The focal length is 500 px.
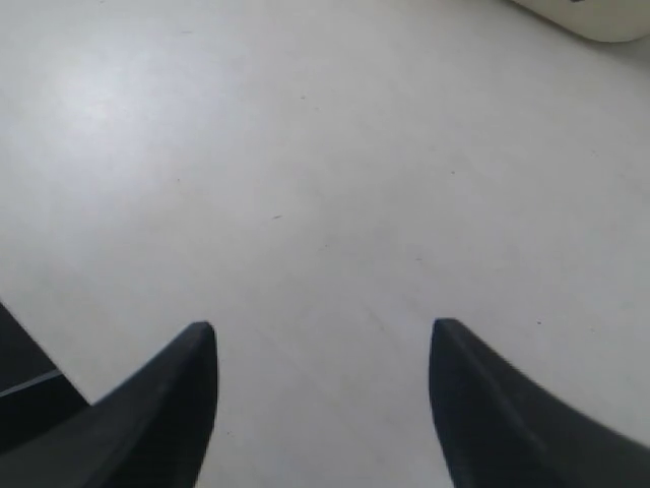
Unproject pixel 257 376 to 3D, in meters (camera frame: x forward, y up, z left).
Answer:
(0.308, -0.094, 0.041)

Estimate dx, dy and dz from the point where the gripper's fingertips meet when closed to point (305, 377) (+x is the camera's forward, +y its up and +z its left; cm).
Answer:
(18.5, -6.2, 1.1)

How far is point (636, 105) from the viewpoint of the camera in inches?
14.03

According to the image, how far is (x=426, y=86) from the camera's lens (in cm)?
37.3

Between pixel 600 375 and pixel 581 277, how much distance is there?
5.9 cm

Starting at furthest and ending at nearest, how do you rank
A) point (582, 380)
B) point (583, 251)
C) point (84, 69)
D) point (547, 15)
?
1. point (84, 69)
2. point (547, 15)
3. point (583, 251)
4. point (582, 380)

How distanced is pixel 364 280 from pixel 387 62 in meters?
0.17

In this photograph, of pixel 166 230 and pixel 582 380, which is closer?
pixel 582 380

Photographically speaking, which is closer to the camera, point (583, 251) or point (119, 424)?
point (119, 424)

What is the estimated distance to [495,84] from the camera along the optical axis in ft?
1.22

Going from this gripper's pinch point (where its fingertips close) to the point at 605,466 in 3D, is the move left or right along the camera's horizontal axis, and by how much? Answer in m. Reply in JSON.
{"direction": "right", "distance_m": 0.036}

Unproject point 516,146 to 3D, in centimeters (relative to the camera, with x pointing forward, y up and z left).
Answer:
(35.0, 5.3, -13.4)

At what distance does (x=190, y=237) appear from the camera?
1.127 feet

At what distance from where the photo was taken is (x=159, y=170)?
1.192 feet

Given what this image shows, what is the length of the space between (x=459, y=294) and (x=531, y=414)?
0.25 m

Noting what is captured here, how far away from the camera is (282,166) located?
1.173 ft

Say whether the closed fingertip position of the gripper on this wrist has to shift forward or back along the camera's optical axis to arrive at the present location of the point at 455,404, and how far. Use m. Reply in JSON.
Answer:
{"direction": "back", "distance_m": 0.019}

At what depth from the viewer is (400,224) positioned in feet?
1.10

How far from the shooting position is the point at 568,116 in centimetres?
35.7

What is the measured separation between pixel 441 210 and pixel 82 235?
0.810ft

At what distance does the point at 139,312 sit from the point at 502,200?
0.821 ft

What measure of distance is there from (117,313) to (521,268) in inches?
10.31

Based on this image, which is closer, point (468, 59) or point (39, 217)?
point (39, 217)

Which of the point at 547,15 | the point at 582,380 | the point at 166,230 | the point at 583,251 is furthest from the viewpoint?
the point at 547,15

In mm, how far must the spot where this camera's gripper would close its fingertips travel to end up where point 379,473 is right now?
200

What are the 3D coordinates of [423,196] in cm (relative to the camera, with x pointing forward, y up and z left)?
(34.2, 1.8, -6.8)

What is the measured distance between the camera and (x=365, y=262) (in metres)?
0.33
